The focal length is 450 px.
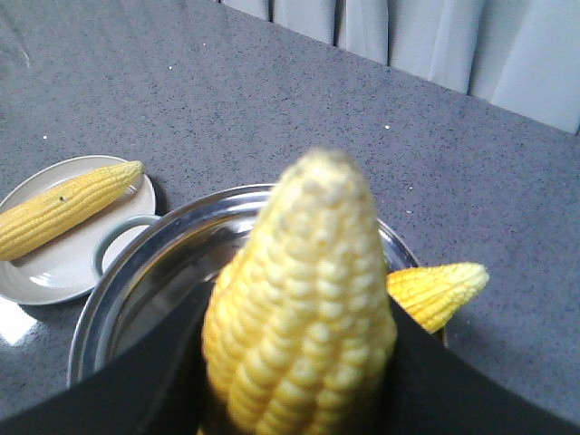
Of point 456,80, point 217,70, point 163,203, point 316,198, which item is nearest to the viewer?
point 316,198

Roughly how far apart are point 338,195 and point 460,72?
21.49 inches

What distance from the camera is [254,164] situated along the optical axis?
553 millimetres

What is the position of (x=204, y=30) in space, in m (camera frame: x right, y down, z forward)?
(-0.150, -0.290, 0.743)

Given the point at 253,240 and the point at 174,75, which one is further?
the point at 174,75

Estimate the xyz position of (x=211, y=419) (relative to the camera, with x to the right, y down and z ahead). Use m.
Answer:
(-0.017, 0.045, 0.094)

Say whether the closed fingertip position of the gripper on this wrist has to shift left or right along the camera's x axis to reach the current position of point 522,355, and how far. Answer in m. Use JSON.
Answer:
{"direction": "right", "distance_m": 0.195}

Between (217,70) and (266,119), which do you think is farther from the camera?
(217,70)

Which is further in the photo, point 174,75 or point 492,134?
point 174,75

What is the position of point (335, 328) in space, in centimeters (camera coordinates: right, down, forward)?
(0.7, 2.1, 7.8)

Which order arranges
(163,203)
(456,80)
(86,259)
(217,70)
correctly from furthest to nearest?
(217,70) > (456,80) > (163,203) > (86,259)

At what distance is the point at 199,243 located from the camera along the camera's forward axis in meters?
0.36

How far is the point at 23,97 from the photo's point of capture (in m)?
0.69

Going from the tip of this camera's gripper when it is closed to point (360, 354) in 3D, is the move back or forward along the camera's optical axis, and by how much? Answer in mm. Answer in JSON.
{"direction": "back", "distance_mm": 38}

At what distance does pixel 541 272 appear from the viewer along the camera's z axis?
0.43m

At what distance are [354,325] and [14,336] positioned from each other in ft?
1.59

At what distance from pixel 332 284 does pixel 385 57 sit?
0.61 metres

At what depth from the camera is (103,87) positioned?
680mm

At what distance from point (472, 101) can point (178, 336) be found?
0.57m

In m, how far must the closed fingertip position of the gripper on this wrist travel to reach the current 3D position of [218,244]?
0.25

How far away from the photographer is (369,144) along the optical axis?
55.4 centimetres

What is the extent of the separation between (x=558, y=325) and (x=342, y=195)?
1.356 ft

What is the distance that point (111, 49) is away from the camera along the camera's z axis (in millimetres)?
740

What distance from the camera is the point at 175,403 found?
0.08 meters

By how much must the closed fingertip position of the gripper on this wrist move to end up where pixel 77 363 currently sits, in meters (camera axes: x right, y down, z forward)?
(-0.138, 0.071, 0.166)

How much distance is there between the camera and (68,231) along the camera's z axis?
513 millimetres

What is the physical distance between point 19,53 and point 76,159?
35.6 cm
